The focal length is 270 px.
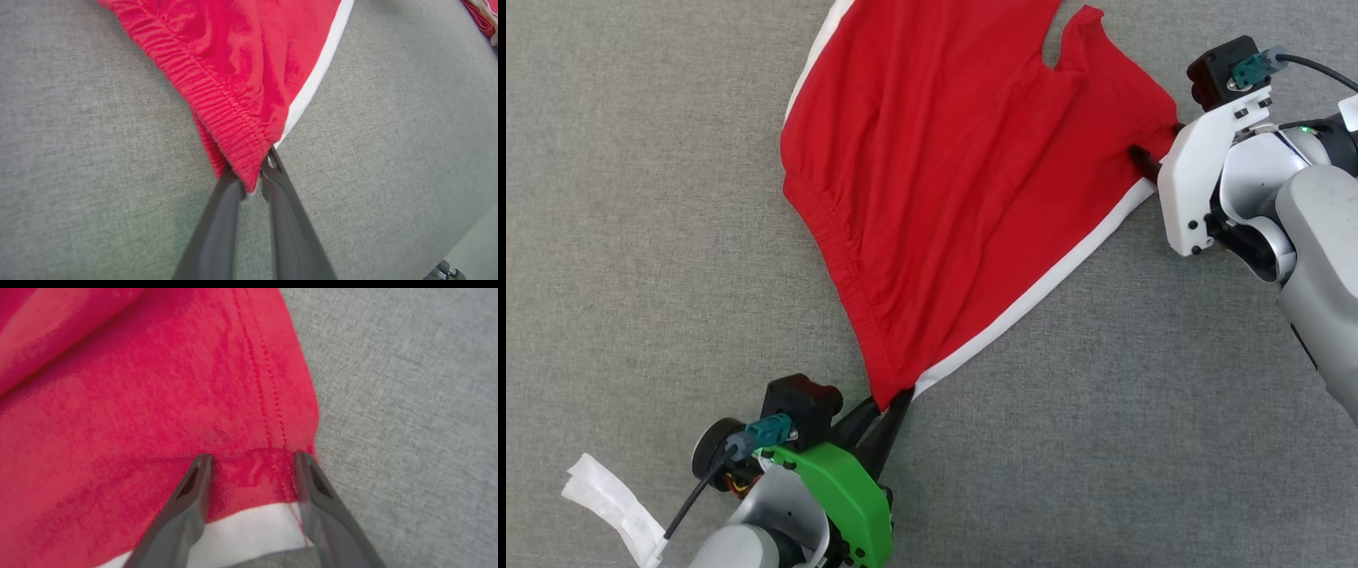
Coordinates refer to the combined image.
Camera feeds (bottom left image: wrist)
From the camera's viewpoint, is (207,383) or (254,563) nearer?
(254,563)

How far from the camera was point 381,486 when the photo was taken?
0.090 m

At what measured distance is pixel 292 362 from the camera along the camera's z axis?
0.103 metres

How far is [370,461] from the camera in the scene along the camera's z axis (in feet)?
0.302

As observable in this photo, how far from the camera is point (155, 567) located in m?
0.062

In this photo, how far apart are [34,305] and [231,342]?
70mm

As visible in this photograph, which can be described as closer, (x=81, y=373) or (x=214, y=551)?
(x=214, y=551)

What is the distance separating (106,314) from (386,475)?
11.5 cm

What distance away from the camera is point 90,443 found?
0.098m

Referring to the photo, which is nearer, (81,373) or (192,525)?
(192,525)

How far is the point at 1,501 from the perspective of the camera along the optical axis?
9.2 cm

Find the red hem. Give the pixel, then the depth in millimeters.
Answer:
[108,406], 102 millimeters

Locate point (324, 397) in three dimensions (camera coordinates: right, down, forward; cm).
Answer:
(2.7, -1.1, 9.8)

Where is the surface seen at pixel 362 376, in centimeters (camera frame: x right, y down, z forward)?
(4.1, -1.9, 10.1)

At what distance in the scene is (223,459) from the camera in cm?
9.8

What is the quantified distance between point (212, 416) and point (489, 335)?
11.5 centimetres

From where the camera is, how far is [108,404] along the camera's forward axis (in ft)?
0.335
